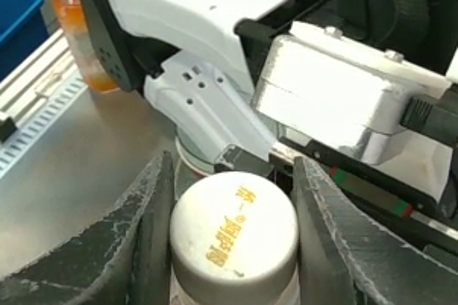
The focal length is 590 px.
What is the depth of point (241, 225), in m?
0.131
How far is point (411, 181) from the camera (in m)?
0.199
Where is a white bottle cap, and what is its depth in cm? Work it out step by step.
Pixel: (235, 220)
Endpoints: (173, 254), (294, 254)
Size in pixels = 294 - 173 = 121 px
True size: about 2.6 cm
Distance from the camera = focal length * true size / size in pixels = 590 * 2.6 / 121 = 12.7 cm
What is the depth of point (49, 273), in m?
0.081
